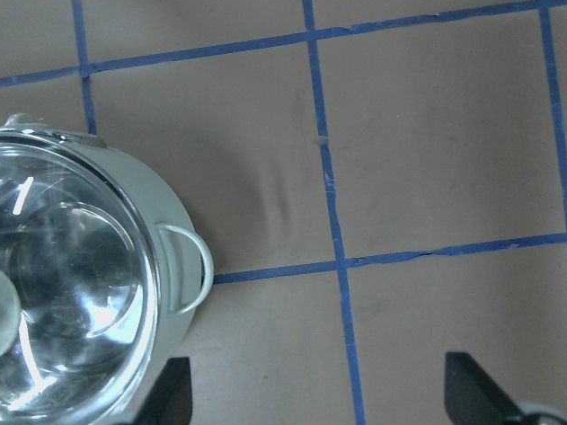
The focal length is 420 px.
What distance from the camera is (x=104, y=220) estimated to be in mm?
394

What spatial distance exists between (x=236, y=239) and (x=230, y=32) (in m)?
0.21

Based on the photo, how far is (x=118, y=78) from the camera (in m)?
0.44

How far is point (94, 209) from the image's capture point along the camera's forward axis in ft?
1.28

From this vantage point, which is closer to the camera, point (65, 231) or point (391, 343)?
point (65, 231)

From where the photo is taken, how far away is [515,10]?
41.4 centimetres

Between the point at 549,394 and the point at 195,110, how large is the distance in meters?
0.46

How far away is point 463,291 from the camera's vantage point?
1.390ft

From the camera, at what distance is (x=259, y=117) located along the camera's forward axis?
43.1 cm

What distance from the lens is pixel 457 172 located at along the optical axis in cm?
42.1

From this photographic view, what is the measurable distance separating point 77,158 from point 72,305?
0.546 ft

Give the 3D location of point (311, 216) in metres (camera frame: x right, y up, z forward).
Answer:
(0.029, -0.005, 0.430)

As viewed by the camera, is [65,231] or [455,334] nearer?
[65,231]

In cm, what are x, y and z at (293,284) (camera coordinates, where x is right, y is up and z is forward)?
(1.0, -7.5, 43.3)

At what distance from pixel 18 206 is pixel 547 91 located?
52.1cm

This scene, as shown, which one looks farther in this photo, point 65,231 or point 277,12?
point 277,12

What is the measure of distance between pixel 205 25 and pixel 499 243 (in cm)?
37.3

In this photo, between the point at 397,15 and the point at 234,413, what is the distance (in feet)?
1.46

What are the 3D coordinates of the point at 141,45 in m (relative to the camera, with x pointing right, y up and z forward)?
(-0.148, 0.174, 0.435)

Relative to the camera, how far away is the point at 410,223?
425 millimetres

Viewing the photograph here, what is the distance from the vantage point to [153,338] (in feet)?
1.00
